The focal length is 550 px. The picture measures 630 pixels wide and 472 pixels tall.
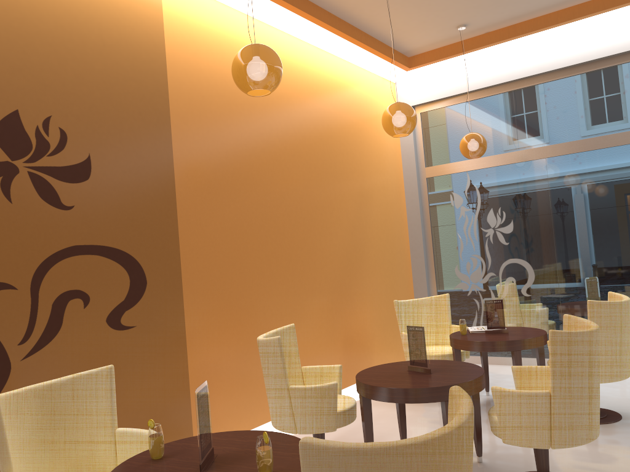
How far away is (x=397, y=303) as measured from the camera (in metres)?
5.78

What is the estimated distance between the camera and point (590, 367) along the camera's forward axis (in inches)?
121

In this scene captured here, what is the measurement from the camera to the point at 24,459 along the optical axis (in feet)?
8.73

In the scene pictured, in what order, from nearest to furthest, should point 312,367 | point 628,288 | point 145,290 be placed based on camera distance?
1. point 145,290
2. point 312,367
3. point 628,288

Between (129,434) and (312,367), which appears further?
(312,367)

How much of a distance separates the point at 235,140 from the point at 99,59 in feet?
4.52

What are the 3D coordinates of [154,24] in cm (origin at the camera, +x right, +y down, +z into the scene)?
(-125, -165, 425)

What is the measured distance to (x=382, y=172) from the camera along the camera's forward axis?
707cm

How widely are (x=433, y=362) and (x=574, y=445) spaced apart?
119 centimetres

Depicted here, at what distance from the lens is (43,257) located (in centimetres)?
337

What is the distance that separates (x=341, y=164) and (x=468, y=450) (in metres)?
4.83

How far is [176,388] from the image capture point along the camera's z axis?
4097 mm

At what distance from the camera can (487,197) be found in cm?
695

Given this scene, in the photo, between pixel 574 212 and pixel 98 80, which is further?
pixel 574 212

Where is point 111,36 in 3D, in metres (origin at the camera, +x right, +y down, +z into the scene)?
(-1.46, -1.43, 3.92)

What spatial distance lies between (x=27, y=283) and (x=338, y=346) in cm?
339

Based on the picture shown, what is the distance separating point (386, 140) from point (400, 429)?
416 centimetres

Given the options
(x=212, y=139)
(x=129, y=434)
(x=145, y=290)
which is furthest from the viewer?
(x=212, y=139)

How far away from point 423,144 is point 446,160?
0.41 m

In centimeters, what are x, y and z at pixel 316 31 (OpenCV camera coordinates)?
(2, -213, 566)

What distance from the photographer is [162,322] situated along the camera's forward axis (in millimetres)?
4046

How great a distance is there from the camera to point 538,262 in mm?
6600

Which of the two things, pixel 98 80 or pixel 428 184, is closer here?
pixel 98 80
